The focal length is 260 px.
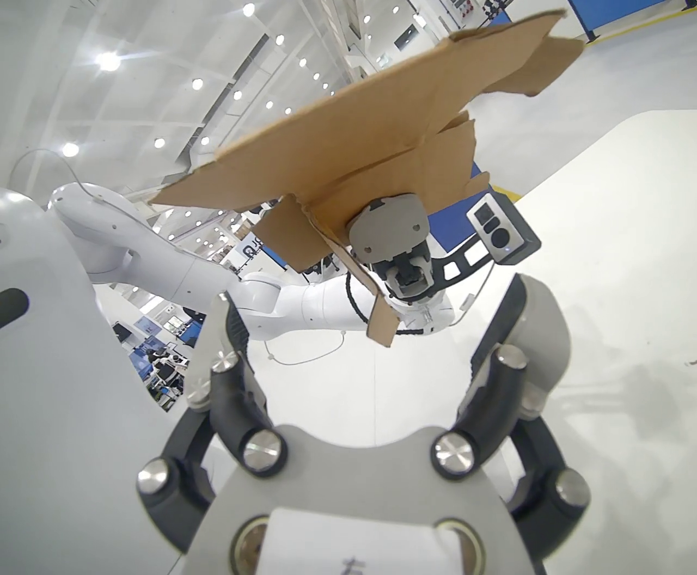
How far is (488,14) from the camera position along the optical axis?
4548 mm

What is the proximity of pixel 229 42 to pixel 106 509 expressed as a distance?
6.237 metres

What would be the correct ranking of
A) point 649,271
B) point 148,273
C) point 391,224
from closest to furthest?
point 391,224, point 649,271, point 148,273

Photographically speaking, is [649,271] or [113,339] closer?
[113,339]

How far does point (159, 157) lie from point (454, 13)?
6441mm

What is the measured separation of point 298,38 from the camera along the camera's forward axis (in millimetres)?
5233

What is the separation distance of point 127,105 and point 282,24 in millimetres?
3182

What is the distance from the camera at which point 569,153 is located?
6.180ft

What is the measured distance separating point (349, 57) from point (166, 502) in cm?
768.8

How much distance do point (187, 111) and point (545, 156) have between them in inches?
235.32

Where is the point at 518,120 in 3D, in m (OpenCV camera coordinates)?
(1.848, -1.797, 3.033)

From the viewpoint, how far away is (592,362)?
0.295 metres

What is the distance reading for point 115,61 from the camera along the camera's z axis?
3.169 m

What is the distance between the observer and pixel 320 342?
2225 millimetres

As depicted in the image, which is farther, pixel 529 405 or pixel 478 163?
pixel 478 163

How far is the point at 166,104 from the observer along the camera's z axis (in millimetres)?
4342

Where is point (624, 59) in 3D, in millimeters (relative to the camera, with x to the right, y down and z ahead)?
(2525, -2066, 2288)

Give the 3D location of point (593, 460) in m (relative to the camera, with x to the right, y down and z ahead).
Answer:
(0.221, 0.179, 0.234)

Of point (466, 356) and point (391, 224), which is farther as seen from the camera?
point (466, 356)

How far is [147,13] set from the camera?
3.010 m

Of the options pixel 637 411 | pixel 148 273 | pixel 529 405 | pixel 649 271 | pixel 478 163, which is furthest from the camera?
pixel 478 163

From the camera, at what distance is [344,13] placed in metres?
5.395

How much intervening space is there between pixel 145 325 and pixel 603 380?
5812 mm
